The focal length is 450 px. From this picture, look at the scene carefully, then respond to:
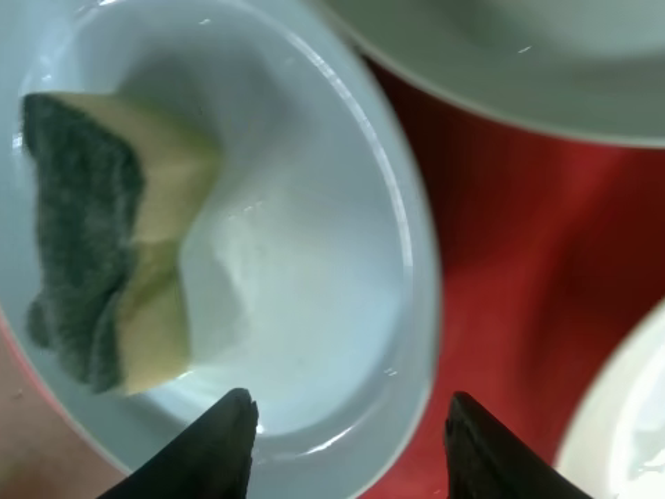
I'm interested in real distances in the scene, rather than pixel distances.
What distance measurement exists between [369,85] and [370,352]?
3.05 inches

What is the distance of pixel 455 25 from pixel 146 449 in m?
0.189

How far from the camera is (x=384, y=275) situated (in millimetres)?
127

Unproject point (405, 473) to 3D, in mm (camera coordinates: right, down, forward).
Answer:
(24, 75, 149)

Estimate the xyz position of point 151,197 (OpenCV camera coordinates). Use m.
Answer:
(-0.050, -0.014, 0.125)

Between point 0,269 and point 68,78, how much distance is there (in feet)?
0.283

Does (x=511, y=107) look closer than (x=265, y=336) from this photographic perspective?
Yes

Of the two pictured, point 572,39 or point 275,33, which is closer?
point 572,39

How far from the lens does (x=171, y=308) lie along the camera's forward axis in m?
0.162

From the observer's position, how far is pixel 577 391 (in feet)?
0.375

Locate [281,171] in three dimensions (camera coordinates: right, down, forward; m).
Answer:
(-0.015, -0.023, 0.135)

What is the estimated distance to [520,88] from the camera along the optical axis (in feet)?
0.299

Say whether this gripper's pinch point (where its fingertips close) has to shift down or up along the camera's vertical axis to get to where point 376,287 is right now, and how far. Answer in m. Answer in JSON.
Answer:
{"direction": "up", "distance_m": 0.024}

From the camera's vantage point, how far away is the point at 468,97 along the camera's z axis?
3.48 inches

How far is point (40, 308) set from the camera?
0.520 feet

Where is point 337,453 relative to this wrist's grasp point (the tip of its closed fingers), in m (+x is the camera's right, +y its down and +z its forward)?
(-0.001, 0.033, 0.053)

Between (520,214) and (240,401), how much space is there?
0.253 ft

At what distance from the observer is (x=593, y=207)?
10.1cm

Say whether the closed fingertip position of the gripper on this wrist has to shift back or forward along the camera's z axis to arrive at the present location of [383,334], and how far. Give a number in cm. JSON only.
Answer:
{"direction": "forward", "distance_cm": 3.8}

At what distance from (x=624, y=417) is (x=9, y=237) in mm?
222

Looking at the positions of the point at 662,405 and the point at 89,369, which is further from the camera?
the point at 89,369

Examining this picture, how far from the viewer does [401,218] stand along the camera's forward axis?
0.119m

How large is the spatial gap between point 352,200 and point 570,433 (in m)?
0.082

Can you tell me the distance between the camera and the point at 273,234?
14.2cm

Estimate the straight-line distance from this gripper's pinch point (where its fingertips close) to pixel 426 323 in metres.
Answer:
0.036

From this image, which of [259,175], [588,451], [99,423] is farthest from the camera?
[99,423]

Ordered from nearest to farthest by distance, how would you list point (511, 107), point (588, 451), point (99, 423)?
point (511, 107) → point (588, 451) → point (99, 423)
